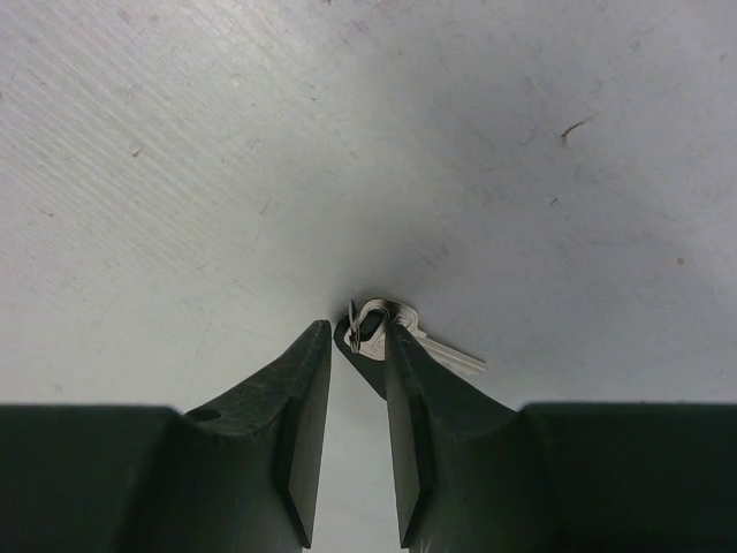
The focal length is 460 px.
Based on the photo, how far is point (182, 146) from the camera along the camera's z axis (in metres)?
0.12

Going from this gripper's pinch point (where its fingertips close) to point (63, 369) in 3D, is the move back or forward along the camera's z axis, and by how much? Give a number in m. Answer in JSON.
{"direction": "forward", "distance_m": 0.040}

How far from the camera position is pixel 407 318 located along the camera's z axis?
0.499 ft

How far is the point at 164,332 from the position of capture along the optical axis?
0.556ft

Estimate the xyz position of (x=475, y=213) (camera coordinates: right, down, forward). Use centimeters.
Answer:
(3.1, -1.7, 12.8)

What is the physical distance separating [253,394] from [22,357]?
0.16 m

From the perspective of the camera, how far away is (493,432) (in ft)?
0.13

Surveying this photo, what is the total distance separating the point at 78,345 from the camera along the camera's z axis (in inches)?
7.04

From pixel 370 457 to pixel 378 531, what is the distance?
0.243 ft

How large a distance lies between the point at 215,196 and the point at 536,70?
0.09 meters

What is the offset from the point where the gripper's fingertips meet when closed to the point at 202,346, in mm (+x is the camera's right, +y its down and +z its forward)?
(-60, 8, 23)

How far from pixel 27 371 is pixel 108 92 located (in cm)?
14.1

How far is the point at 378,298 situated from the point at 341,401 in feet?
0.19

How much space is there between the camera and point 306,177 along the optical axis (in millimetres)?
127

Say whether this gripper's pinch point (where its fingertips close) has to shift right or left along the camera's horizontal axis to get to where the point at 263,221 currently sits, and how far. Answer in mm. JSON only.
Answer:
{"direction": "left", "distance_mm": 28}

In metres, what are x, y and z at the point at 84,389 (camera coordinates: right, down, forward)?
(-0.123, 0.050, 0.197)

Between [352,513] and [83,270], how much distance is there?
180mm

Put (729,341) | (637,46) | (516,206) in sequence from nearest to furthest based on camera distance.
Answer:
(637,46)
(516,206)
(729,341)

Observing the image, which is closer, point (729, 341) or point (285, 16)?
point (285, 16)

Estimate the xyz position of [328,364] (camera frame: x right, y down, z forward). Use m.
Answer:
(-0.012, 0.028, 0.142)

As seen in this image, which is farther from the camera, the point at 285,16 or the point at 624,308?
the point at 624,308

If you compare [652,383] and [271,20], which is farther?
[652,383]

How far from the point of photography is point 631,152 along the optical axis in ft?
0.37

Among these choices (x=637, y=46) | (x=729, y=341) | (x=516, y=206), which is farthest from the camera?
(x=729, y=341)

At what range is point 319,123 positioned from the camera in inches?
4.61

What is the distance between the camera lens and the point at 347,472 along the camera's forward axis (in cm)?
21.8

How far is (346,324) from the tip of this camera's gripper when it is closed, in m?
0.008
